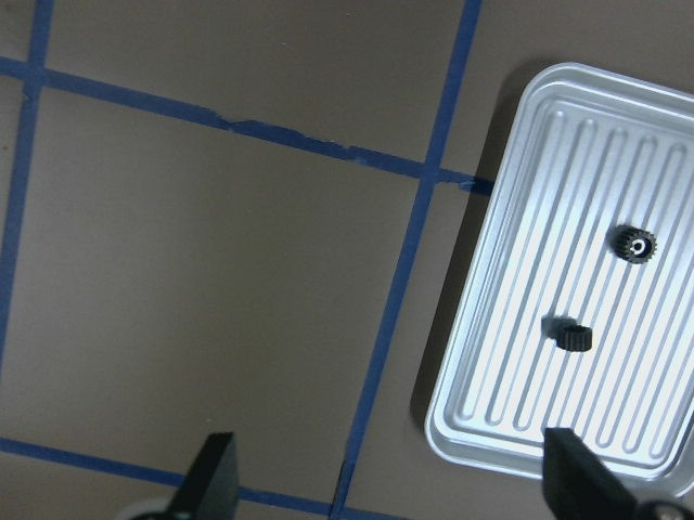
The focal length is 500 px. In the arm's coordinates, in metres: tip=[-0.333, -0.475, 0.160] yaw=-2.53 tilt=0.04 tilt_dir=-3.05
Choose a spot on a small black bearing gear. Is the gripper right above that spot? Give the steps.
Small black bearing gear: at (634, 244)
Going straight down, the gripper lands at: (358, 314)
Error right in the image ≈ 0.176 m
Error up in the image ≈ 0.042 m
Image right, in the arm's axes = (cos(yaw), sin(yaw)) = (cos(-2.53), sin(-2.53)) = (-0.819, -0.574)
Image up, in the arm's axes = (-sin(yaw), cos(yaw)) = (0.574, -0.819)
Move = error right × image right + error up × image up = 0.176 × (-0.819, -0.574) + 0.042 × (0.574, -0.819) = (-0.120, -0.135) m
Target = tip + move = (-0.333, -0.475) + (-0.120, -0.135) = (-0.453, -0.610) m
Length of the move = √((-0.120)² + (-0.135)²) = 0.181 m
Lined up (within 0.02 m)? 0.181 ≥ 0.02, so no
